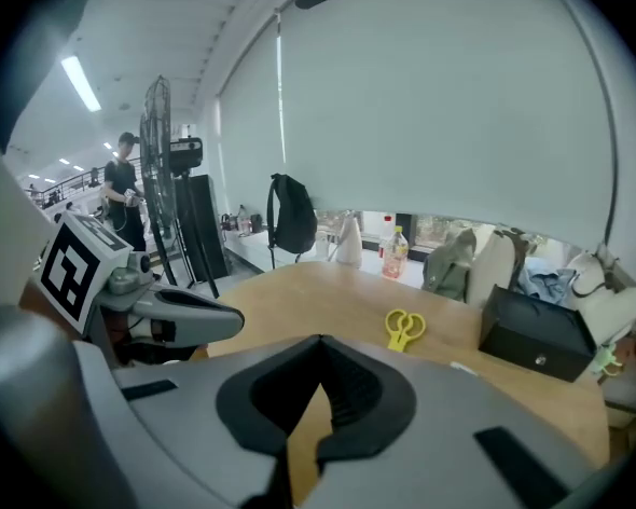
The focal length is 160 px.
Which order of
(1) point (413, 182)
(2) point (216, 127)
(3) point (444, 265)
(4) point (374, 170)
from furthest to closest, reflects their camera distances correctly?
(2) point (216, 127)
(4) point (374, 170)
(1) point (413, 182)
(3) point (444, 265)

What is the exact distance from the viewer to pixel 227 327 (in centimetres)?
14.5

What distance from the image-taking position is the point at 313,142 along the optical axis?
877mm

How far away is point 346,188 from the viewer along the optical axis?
82.5 cm

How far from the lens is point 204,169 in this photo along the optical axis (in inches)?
94.54

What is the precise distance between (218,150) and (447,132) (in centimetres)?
292.6

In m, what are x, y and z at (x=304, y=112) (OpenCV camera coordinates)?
(-0.090, -0.896, 0.839)

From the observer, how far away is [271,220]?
1041mm

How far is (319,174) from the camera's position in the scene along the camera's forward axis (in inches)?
36.25

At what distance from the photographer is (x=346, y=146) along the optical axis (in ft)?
2.428

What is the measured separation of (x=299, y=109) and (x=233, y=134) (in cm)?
133.1

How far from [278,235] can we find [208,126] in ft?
8.931

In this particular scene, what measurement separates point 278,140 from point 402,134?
937mm

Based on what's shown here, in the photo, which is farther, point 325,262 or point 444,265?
point 325,262

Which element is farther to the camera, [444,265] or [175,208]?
[175,208]

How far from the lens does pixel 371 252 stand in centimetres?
88.9

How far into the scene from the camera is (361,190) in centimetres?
76.9

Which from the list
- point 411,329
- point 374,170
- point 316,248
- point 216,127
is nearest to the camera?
point 411,329

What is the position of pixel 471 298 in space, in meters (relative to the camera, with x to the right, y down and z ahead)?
(0.458, 0.130, 0.365)

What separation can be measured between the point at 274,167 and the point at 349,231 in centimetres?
98.8

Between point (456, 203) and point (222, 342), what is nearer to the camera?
point (222, 342)

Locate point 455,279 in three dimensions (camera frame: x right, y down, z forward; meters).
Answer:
(0.412, 0.075, 0.397)

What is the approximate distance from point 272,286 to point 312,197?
0.698m
